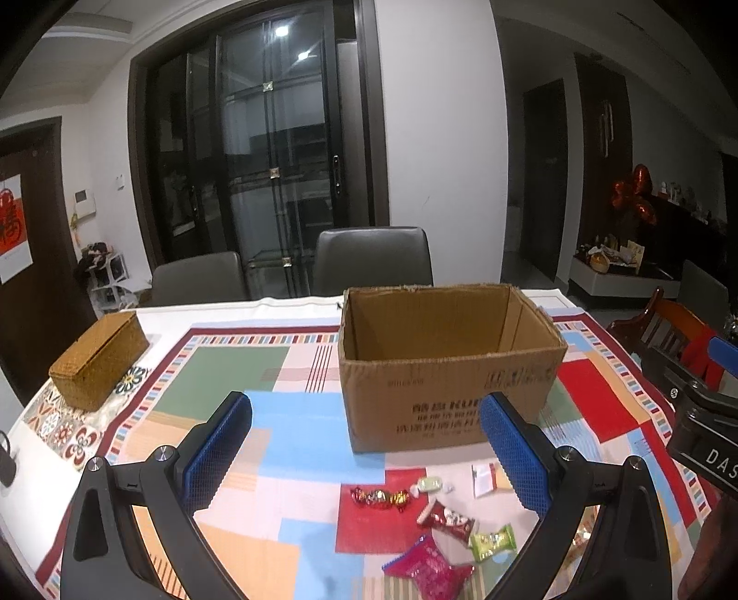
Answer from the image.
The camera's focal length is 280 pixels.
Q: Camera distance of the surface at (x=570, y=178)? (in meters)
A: The camera is 1.833 meters from the surface at (x=570, y=178).
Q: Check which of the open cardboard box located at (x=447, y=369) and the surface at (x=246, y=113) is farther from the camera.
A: The surface at (x=246, y=113) is further away.
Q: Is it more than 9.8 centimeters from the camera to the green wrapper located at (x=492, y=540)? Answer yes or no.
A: Yes.
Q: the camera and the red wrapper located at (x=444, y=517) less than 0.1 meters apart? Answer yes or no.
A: No.
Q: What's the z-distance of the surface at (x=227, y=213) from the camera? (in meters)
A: That's 1.391 meters.
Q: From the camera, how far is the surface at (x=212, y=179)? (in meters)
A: It's about 1.339 meters away.
